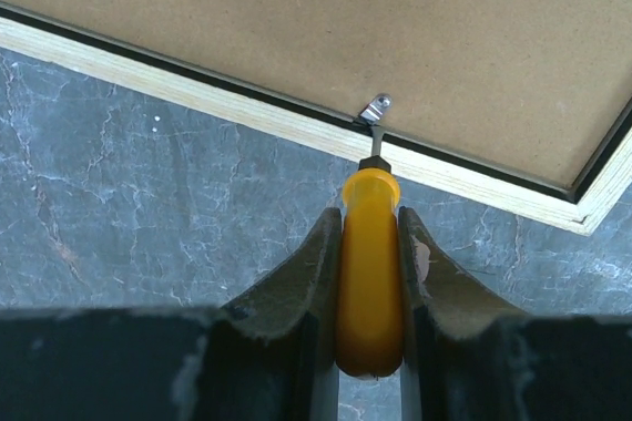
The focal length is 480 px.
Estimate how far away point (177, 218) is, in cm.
27.9
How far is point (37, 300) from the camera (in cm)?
33.5
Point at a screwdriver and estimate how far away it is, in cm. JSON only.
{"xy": [367, 346], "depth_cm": 9.6}
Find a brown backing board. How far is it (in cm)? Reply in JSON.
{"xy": [495, 6], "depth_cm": 18.5}
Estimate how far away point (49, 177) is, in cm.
27.2
